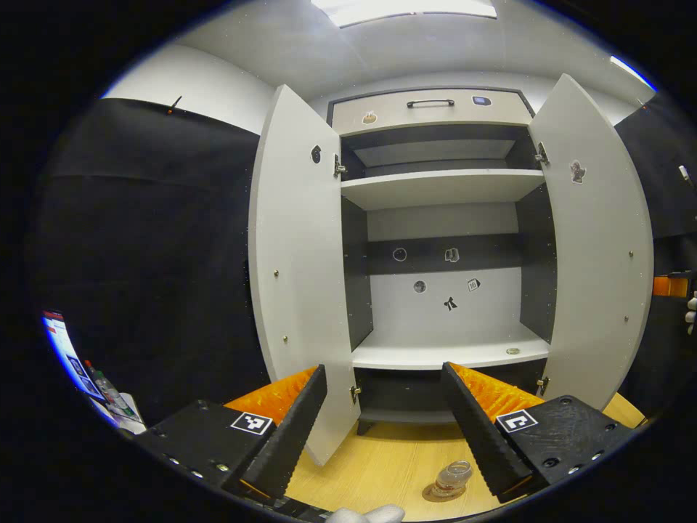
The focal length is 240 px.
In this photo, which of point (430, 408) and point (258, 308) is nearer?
point (258, 308)

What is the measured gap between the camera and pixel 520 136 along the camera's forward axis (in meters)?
0.377

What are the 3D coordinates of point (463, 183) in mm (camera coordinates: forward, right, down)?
(445, 250, -201)

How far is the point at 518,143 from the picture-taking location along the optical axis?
409mm

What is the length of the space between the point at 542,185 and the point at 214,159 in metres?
1.130

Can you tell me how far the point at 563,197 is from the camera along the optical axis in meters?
0.273

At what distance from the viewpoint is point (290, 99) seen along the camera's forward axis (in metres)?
0.283

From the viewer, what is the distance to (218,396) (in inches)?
28.64

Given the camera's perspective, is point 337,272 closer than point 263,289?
No

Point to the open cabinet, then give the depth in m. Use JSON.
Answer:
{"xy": [443, 189], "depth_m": 0.494}

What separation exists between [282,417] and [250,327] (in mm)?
1004

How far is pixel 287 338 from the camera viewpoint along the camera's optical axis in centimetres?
28.3

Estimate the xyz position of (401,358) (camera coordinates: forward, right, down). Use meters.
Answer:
(0.454, 0.110, 0.240)

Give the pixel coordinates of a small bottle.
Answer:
(104, 385)

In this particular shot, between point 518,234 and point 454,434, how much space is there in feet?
2.342

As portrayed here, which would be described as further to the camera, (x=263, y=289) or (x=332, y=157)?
(x=332, y=157)

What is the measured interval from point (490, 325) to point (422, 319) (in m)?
0.215

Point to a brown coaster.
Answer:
[436,494]

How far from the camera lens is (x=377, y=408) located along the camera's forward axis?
49.6 cm

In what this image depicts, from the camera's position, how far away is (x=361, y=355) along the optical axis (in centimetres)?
49.1
